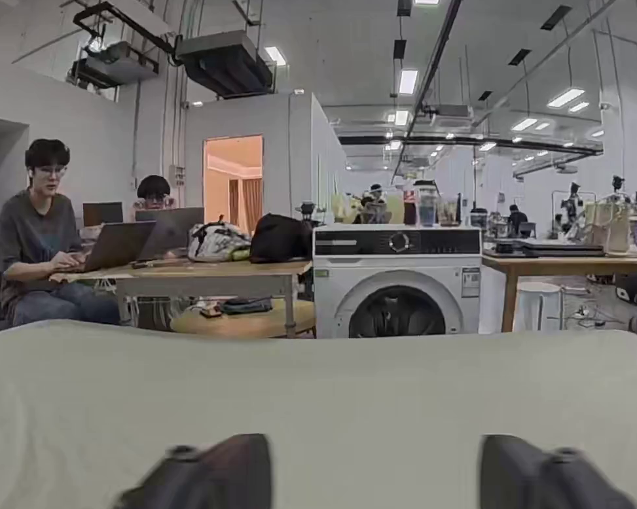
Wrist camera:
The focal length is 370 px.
[INFO] farther object (the spot at pixel 344,435 | the spot at pixel 167,320): The spot at pixel 167,320
[INFO] farther object (the spot at pixel 397,175 | the spot at pixel 397,12): The spot at pixel 397,175
[INFO] farther object (the spot at pixel 284,115 | the spot at pixel 503,203): The spot at pixel 503,203
[INFO] distance from the spot at pixel 397,175 to the spot at pixel 397,12: 3.47 metres
[INFO] the spot at pixel 344,435 to the spot at pixel 284,115 straight line: 6.21 metres
